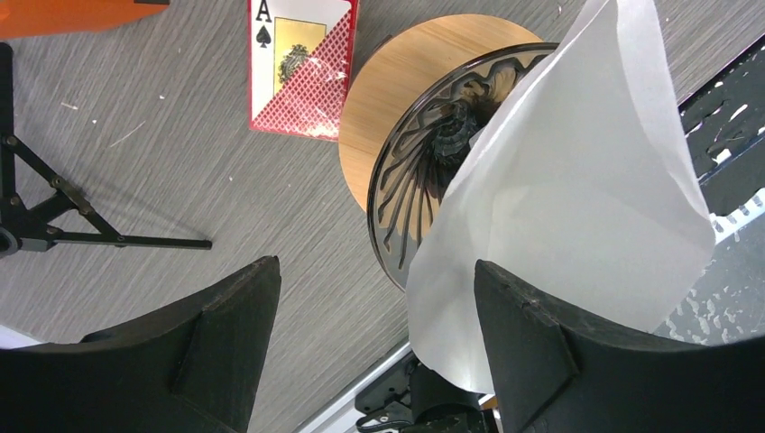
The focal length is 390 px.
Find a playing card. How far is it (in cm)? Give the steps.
Location: (301, 29)
Endpoints: (251, 69), (349, 69)
Span in pixels = 349 − 251 = 98 px
Physical span ≈ 6.3 cm
Distance from the camera = focal length × physical span ÷ span in pixels = 390 × 6.3 ÷ 98 = 25.1 cm
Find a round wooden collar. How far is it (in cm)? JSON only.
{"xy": [453, 38], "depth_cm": 17.3}
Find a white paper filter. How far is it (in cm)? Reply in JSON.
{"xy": [575, 207], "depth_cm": 12.5}
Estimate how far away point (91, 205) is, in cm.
31.4
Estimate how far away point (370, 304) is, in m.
0.365
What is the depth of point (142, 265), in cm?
34.4
